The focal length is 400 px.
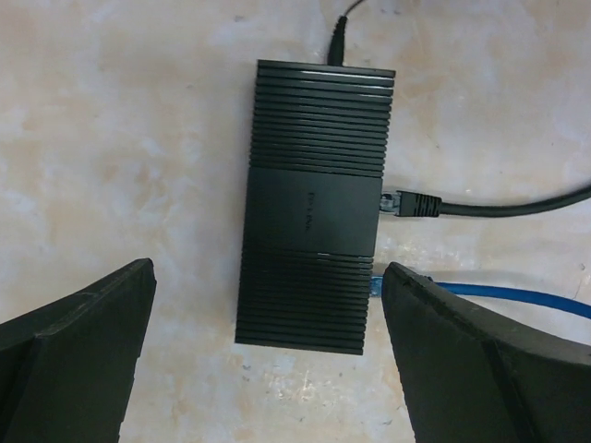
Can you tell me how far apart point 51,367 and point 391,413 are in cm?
20.8

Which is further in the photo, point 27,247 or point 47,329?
point 27,247

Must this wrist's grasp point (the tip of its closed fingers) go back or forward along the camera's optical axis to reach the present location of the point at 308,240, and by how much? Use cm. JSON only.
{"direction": "forward", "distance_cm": 4.6}

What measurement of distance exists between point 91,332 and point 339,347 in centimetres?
13.3

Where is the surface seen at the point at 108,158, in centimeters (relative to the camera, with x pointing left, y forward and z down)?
(10.4, 21.3, -3.5)

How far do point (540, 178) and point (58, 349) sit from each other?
0.779 feet

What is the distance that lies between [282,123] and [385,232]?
0.084 metres

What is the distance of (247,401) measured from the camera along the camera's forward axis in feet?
0.759

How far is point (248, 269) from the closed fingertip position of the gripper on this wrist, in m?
0.048

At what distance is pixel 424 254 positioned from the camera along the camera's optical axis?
22.6cm

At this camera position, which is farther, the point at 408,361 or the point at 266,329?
the point at 266,329

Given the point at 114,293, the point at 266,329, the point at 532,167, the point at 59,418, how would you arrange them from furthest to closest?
the point at 532,167
the point at 266,329
the point at 114,293
the point at 59,418

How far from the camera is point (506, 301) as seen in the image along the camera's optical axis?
232 mm

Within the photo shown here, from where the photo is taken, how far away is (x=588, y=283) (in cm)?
23.2

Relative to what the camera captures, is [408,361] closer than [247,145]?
Yes

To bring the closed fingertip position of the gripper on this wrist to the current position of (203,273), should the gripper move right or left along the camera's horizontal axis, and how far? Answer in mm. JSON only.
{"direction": "left", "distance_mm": 40}

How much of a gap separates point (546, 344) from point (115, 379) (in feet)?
0.349

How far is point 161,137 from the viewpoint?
21.3 centimetres

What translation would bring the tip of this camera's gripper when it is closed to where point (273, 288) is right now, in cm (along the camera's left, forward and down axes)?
(-0.1, 4.8, 1.4)

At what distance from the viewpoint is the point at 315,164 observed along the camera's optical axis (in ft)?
0.630

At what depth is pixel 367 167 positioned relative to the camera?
0.192 m

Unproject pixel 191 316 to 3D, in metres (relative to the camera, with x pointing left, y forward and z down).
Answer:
(0.060, 0.225, 0.054)

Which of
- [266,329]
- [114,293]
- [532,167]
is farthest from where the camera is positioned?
[532,167]

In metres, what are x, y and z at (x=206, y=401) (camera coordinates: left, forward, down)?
(0.053, 0.230, 0.106)

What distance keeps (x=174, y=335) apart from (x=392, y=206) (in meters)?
0.141

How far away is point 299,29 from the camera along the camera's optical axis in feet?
0.691

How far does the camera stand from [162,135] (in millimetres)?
213
